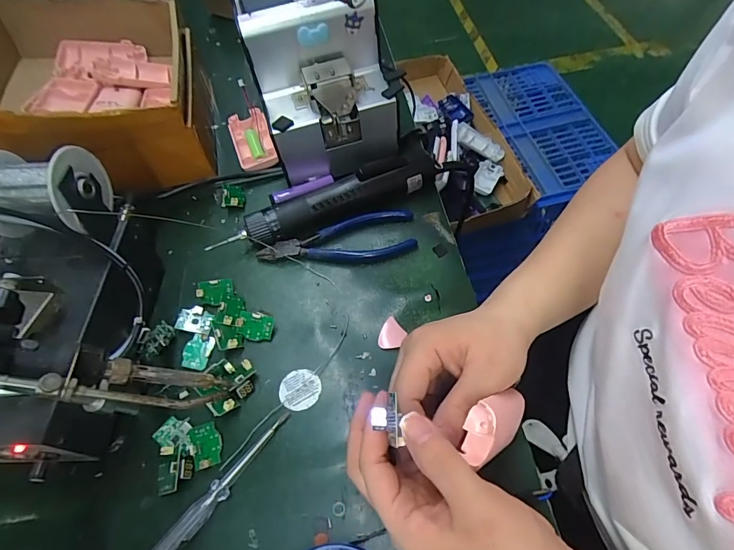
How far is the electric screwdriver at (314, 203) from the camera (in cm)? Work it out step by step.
Edges: (206, 250), (423, 141)
True span across the line of sight ≈ 24.5 cm
Span in pixels = √((423 − 206)² + (250 − 141)²) = 243 px
Focal length ≈ 410 px
Depth = focal length × true span / span in pixels = 410 × 24.5 / 243 = 41.3 cm
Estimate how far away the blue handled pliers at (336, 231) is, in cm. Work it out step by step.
Edges: (266, 246), (409, 221)
True span across the line of sight ≈ 14.0 cm
Span in pixels = √((409 − 266)² + (246 − 221)²) = 145 px
Depth = focal length × true span / span in pixels = 410 × 14.0 / 145 = 39.6 cm
